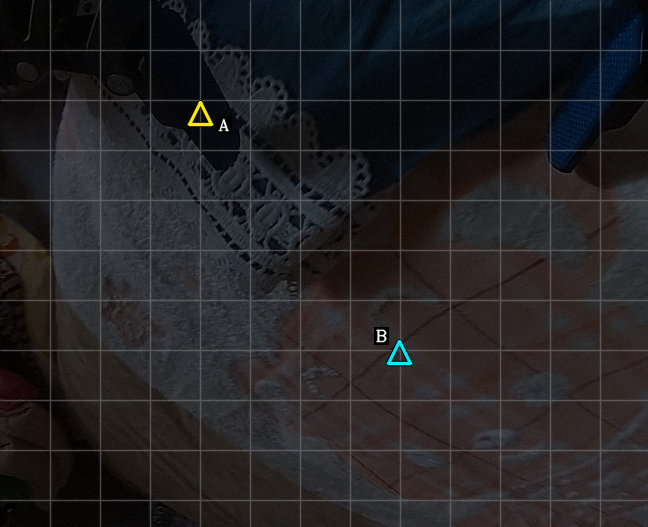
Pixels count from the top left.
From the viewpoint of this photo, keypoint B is seventeen centimetres away.
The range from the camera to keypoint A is nine centimetres.
